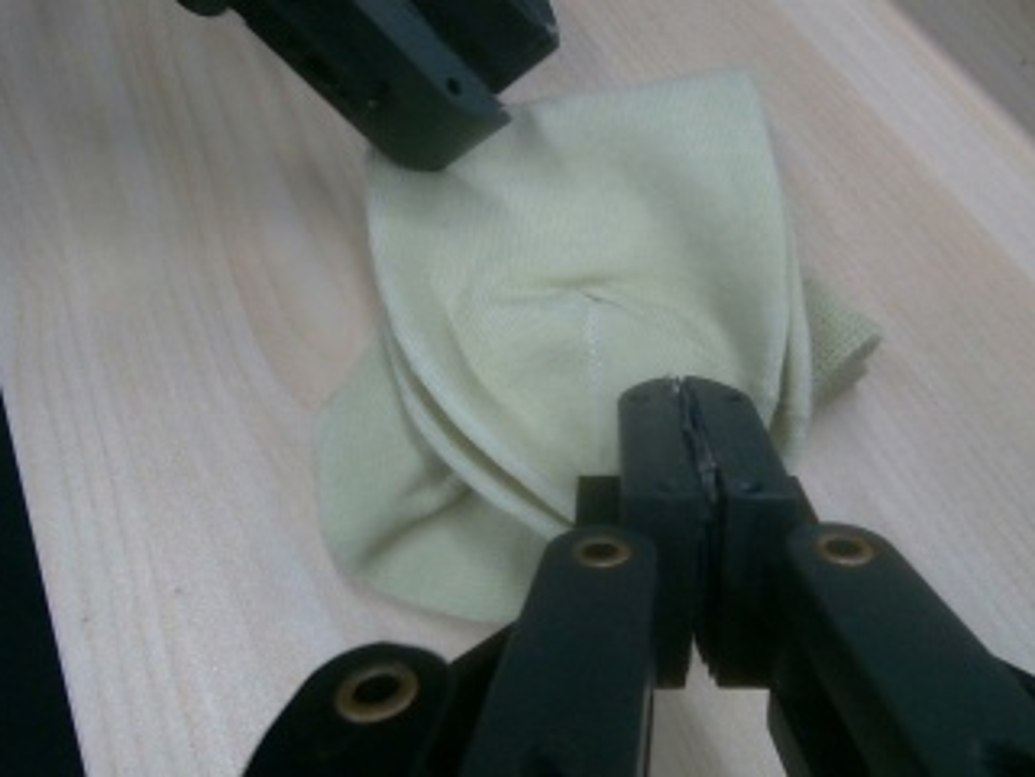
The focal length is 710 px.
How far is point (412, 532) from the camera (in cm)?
10.4
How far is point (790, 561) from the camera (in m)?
0.064
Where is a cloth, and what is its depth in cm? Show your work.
Pixel: (587, 270)
Opposite edges: (320, 449), (783, 211)
Apparent size = sqrt((783 - 320)^2 + (449 - 211)^2) = 521 px
Real size: about 7.9 cm
Distance from the camera = focal length * real size / apparent size = 710 * 7.9 / 521 = 10.8 cm
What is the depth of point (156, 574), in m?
0.124
